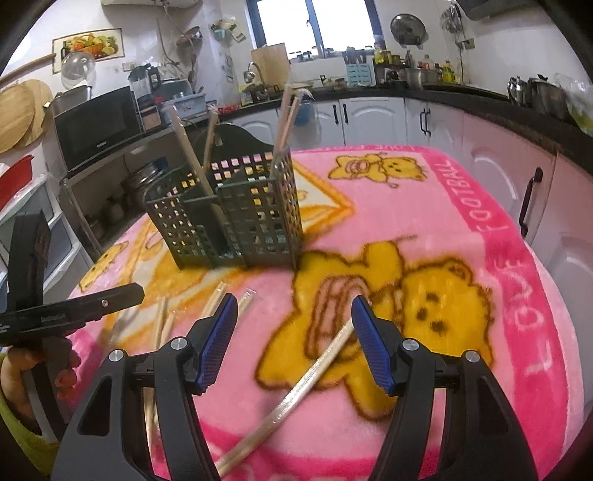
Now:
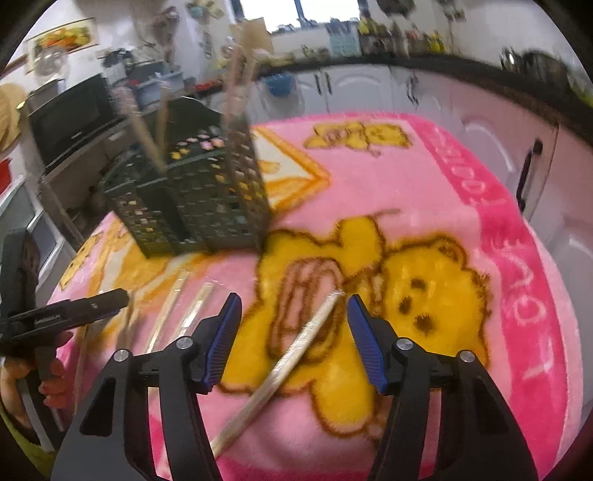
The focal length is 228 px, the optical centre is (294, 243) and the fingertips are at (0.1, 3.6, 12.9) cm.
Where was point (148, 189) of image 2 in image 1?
[194, 205]
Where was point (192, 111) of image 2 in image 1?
[238, 137]
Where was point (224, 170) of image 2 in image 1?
[272, 194]
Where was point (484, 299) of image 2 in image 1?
[487, 308]
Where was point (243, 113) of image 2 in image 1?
[287, 145]
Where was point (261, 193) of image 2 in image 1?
[298, 217]
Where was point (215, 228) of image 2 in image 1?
[256, 245]
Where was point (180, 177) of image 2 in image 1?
[229, 196]
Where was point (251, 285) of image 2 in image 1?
[288, 297]
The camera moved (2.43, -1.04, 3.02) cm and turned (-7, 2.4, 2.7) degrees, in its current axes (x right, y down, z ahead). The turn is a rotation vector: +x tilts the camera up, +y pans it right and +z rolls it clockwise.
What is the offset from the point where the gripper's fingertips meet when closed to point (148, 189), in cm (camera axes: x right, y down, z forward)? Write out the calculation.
Match in image 1: (194, 205)
Lens distortion: too large to triangulate
Depth by eye ≈ 18.2 cm
Right of the camera ≈ -14.0 cm
Down from the camera ≈ -5.1 cm
From the fingertips = (right, down, depth) - fingertips = (-14.0, -5.1, 18.2) - (0.1, 3.6, 12.9) = (-14.1, -8.7, 5.3) cm
Is that point where the fingertips would close? no
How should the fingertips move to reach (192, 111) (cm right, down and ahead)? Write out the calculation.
Match in image 1: (238, 137)
Lens distortion: too large to triangulate
Depth by eye ≈ 19.1 cm
Right of the camera ≈ -10.6 cm
Down from the camera ≈ -13.8 cm
From the fingertips = (right, down, depth) - fingertips = (-10.6, -13.8, 19.1) - (0.1, 3.6, 12.9) = (-10.7, -17.4, 6.2) cm
Is that point where the fingertips would close? no
